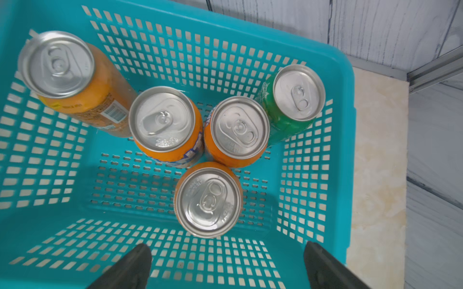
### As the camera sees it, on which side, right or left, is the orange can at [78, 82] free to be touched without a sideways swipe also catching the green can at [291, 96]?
left

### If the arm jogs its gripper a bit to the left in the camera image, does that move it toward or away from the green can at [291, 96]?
away from

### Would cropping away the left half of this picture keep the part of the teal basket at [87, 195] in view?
no

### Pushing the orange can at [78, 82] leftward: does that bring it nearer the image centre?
no

